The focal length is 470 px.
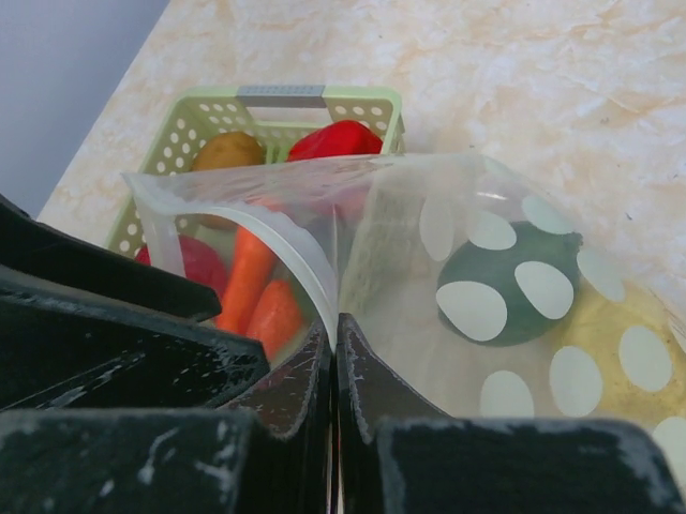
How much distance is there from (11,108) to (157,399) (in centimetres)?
57.2

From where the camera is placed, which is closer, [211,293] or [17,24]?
[211,293]

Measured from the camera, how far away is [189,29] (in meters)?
0.577

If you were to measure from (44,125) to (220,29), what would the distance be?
0.247 metres

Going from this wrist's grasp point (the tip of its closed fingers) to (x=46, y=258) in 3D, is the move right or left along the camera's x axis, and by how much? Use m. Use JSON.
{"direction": "left", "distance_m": 0.106}

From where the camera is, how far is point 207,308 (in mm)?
201

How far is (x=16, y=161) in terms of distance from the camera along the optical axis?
0.551 meters

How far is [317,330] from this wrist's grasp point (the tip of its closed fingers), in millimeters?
22

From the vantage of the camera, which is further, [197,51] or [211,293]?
[197,51]

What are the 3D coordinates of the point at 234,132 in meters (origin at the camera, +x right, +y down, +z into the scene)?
(-0.096, -0.111, 0.413)

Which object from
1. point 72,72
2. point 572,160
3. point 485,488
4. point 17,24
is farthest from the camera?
point 72,72

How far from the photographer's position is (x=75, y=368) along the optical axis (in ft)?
0.362

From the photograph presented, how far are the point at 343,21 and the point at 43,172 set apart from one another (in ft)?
1.345

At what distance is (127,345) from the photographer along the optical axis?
0.115 m

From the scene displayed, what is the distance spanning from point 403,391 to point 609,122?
353 millimetres

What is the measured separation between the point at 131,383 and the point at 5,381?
0.086ft

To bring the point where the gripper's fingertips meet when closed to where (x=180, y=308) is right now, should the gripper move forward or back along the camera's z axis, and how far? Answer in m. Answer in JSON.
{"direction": "forward", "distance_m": 0.046}

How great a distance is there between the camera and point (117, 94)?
22.63 inches

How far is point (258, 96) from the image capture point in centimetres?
36.8

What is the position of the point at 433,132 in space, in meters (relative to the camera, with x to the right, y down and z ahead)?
(0.079, -0.108, 0.402)

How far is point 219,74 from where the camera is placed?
525 mm

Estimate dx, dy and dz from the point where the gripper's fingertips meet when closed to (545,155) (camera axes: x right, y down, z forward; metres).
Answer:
(0.160, -0.101, 0.211)

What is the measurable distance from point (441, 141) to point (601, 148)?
0.405 ft

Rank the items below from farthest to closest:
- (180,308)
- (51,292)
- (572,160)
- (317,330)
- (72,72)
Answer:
(72,72)
(572,160)
(180,308)
(317,330)
(51,292)

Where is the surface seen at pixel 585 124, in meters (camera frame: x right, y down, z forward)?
(0.190, -0.103, 0.359)

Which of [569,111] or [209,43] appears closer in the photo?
[569,111]

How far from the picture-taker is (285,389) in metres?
0.087
